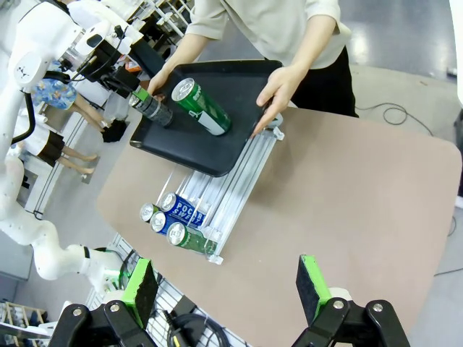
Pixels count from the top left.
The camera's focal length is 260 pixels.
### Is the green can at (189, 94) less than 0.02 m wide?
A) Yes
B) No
B

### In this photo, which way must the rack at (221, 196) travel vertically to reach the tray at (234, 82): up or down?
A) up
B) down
A

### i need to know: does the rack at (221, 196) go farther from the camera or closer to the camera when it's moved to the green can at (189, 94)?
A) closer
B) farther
A

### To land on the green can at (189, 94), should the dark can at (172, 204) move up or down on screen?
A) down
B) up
B

